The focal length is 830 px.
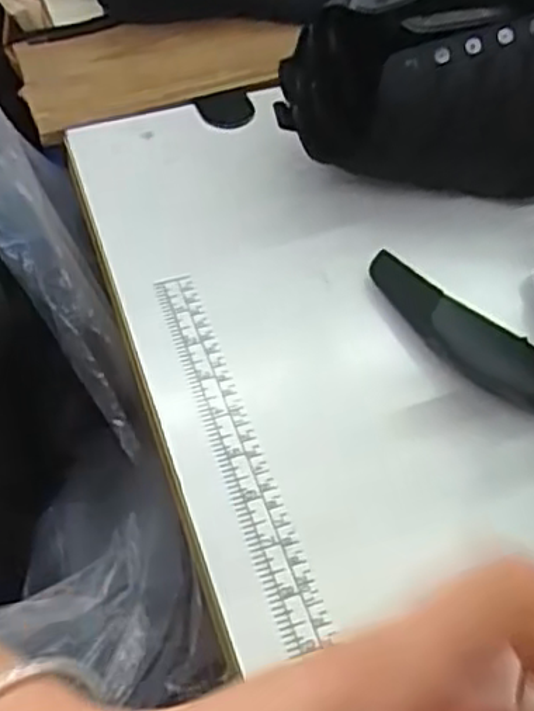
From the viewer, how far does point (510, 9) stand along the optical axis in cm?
47.1

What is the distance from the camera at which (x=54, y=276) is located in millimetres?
506

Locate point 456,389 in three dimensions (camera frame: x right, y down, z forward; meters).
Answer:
(0.099, 0.018, 0.442)

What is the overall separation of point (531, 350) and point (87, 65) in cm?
39.4

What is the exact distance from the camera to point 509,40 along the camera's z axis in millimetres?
464

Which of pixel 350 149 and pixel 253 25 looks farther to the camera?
pixel 253 25

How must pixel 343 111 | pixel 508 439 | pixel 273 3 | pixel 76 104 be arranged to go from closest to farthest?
1. pixel 508 439
2. pixel 343 111
3. pixel 76 104
4. pixel 273 3

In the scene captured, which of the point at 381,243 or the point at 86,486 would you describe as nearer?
the point at 381,243

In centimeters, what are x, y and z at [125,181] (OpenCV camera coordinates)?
(-9.6, -11.8, 55.5)

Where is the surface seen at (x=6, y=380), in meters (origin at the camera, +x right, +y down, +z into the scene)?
(-0.163, 0.015, 0.515)

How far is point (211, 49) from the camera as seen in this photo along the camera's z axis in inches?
24.05

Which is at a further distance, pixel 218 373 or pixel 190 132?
pixel 190 132

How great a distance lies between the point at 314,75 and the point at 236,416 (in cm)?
20.4

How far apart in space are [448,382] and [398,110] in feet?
0.514

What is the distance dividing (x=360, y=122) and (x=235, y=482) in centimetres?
21.8

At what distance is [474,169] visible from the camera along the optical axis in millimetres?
487

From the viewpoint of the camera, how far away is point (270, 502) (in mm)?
405

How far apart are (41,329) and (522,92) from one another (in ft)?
1.093

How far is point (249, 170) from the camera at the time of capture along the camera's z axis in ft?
1.789

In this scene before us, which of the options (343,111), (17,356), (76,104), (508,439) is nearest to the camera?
(508,439)

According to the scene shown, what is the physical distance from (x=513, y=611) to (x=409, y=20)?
36.7 cm

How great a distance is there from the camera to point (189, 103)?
1.921 feet

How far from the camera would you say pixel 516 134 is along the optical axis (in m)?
0.470
